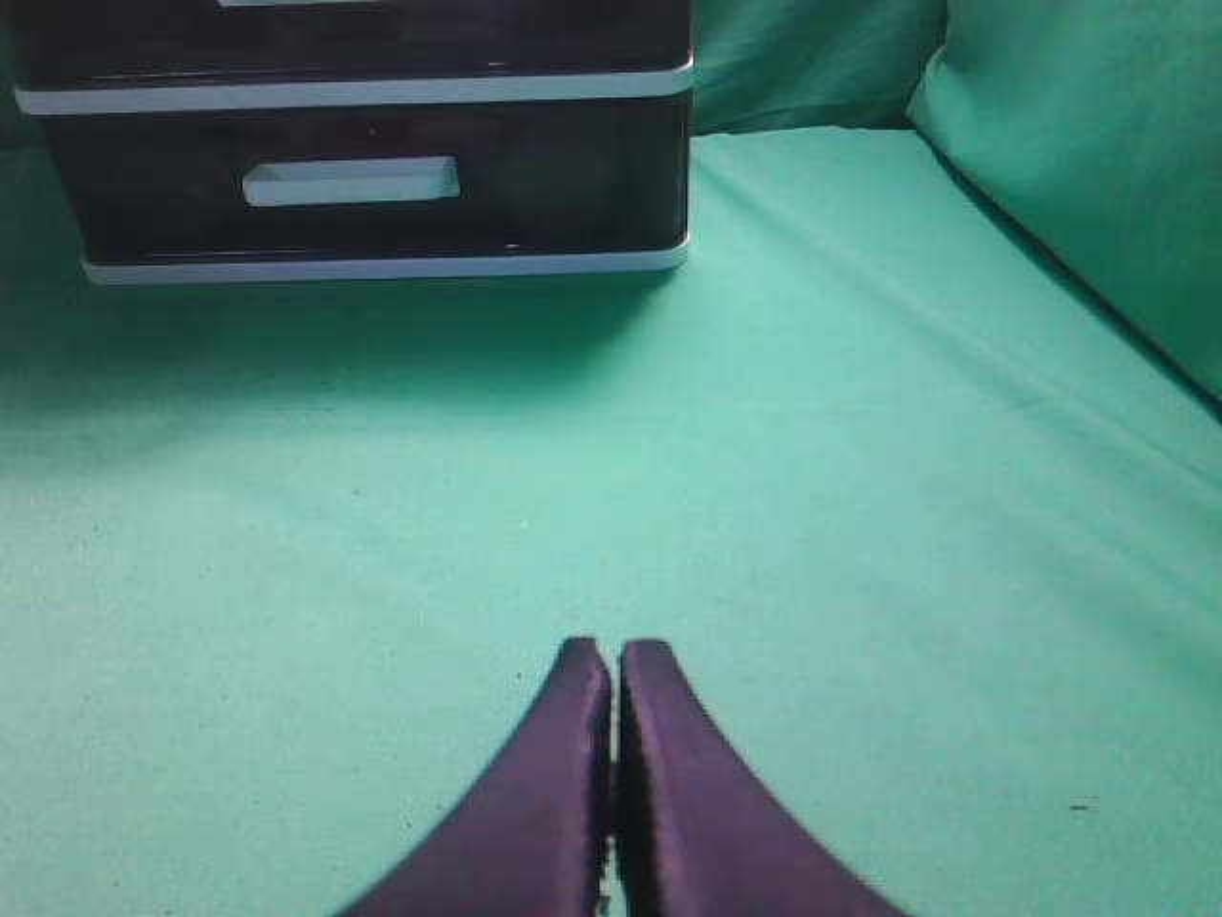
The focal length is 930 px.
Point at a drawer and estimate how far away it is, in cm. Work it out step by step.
Location: (73, 42)
Endpoints: (16, 44), (690, 44)
Apparent span = 690 − 16 = 674 px
Actual span ≈ 32.2 cm
Distance = focal length × actual span ÷ apparent span = 930 × 32.2 ÷ 674 = 44.4 cm
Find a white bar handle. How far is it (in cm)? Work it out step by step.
Location: (426, 176)
Endpoints: (243, 186), (456, 177)
Apparent span = √((456 − 243)² + (186 − 177)²) = 213 px
Actual span ≈ 10.6 cm
Distance = focal length × actual span ÷ apparent span = 930 × 10.6 ÷ 213 = 46.3 cm
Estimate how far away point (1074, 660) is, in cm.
29.3
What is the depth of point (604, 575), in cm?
32.9
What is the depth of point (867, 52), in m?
0.655
